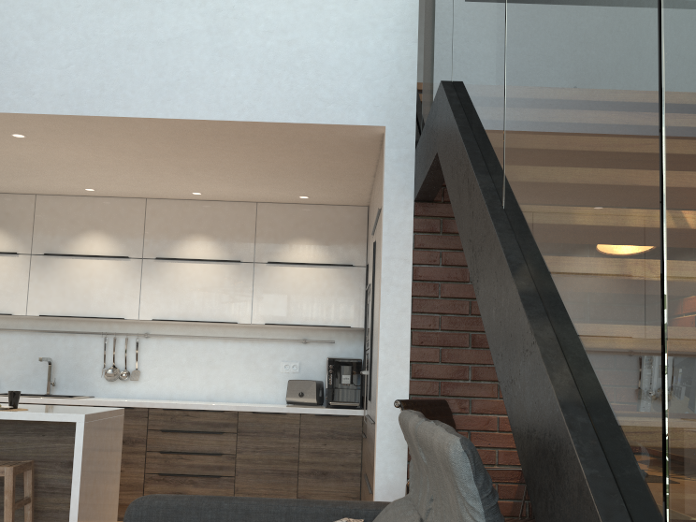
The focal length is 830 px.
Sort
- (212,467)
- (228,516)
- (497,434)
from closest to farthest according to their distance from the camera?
(228,516)
(497,434)
(212,467)

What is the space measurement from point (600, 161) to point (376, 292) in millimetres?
3343

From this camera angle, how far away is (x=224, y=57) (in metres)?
4.41

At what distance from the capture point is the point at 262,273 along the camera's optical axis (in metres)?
6.35

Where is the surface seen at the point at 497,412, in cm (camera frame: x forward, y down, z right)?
(418, 76, 75)

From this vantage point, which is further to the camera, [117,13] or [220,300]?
[220,300]

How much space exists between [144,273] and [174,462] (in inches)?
57.2

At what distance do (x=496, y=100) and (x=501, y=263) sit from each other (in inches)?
23.8

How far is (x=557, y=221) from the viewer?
1.64 metres

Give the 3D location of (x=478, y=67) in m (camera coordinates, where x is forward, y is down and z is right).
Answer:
(2.68, -0.62, 0.42)

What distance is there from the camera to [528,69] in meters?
1.96

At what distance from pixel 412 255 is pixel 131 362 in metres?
3.17

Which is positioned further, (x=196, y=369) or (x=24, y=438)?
(x=196, y=369)

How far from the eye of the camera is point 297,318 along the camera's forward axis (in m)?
6.31

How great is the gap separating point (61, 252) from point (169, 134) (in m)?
2.17

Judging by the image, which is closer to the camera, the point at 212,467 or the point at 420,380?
the point at 420,380

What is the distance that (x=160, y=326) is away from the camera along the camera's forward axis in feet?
21.6

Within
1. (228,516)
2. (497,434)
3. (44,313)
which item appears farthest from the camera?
(44,313)

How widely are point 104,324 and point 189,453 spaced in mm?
1383

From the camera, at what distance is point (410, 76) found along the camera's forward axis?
4.41 meters

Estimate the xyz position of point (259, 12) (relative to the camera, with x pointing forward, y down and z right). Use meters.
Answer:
(4.45, -1.33, -0.47)

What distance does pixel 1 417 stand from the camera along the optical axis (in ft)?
13.6

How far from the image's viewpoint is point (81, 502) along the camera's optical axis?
4.14 metres
